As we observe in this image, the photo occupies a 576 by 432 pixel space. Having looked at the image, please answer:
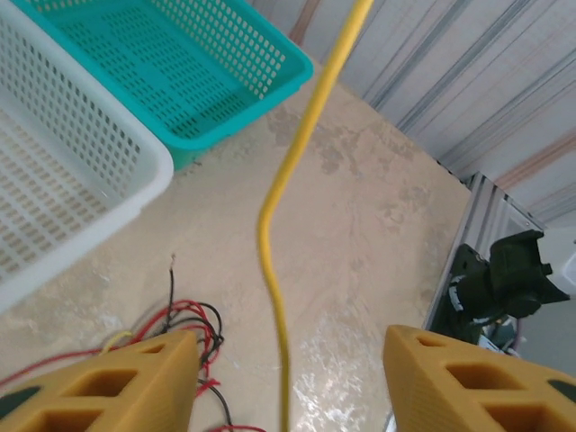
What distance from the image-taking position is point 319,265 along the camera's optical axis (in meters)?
0.461

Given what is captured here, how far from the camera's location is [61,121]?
0.368m

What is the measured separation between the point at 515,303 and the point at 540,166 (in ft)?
1.197

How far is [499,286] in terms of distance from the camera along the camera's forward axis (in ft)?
1.408

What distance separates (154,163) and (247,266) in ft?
0.543

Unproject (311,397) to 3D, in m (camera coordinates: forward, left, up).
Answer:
(0.377, -0.030, -0.199)

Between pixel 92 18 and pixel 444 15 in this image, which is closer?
pixel 92 18

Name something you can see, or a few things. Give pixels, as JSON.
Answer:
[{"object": "yellow cable", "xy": [269, 269]}]

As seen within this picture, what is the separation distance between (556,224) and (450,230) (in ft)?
0.937

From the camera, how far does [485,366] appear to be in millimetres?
69

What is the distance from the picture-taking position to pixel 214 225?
429 mm

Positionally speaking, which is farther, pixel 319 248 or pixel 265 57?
pixel 265 57

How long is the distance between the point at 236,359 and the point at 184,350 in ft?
1.020

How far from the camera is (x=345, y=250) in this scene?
48.9 centimetres

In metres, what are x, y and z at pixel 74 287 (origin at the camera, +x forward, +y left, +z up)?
(0.339, 0.205, -0.072)

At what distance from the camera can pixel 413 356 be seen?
0.237 feet

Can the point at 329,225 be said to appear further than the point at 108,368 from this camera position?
Yes

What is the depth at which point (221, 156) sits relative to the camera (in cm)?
48.3
